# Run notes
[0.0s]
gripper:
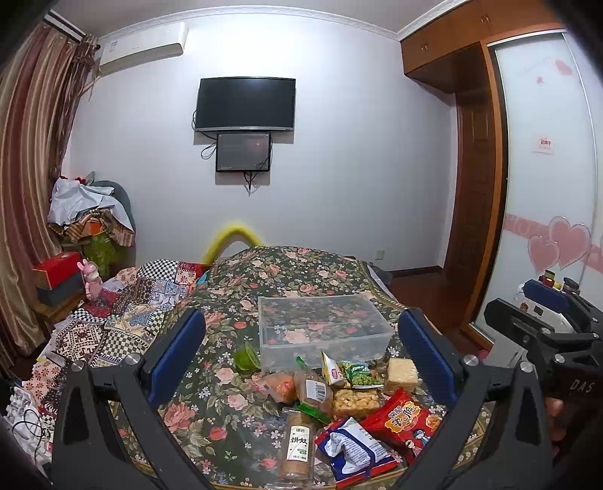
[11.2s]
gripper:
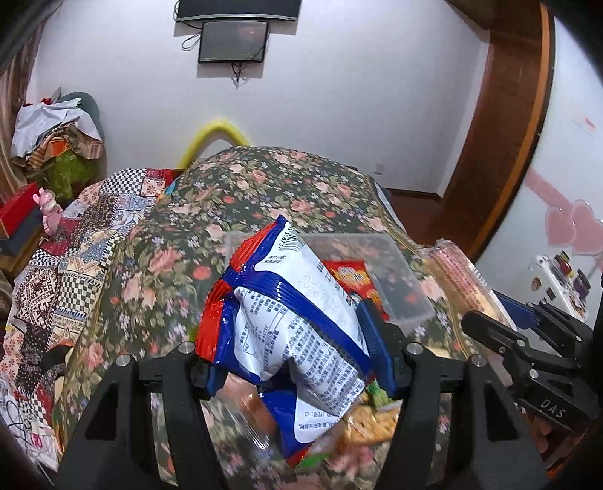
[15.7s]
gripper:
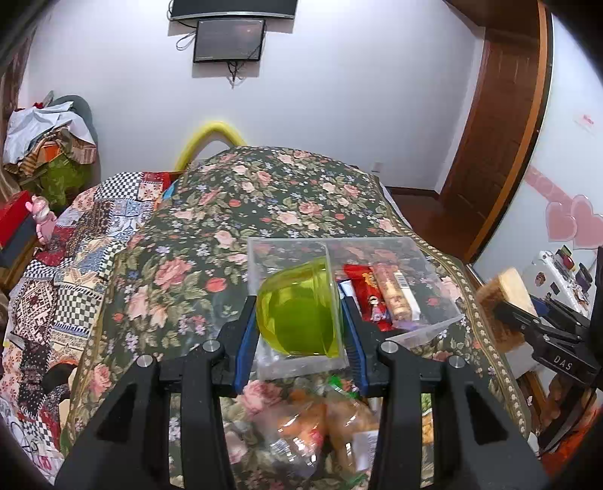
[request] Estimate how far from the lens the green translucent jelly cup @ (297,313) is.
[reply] ~88 mm
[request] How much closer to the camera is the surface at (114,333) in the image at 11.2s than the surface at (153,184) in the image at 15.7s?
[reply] 540 mm
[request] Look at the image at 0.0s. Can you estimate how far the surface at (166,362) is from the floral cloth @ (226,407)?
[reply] ~304 mm
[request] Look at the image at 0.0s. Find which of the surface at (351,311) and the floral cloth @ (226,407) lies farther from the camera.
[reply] The surface at (351,311)
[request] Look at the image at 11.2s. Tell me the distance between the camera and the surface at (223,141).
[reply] ~1384 mm
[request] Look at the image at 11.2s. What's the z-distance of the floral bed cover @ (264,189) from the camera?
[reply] ~617 mm
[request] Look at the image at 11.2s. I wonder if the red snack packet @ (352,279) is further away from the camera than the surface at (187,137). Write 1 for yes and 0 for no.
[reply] 0
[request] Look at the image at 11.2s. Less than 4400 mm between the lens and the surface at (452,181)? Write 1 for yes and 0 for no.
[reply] 1
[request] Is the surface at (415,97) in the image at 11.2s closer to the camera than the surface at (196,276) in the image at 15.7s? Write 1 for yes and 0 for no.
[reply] 0
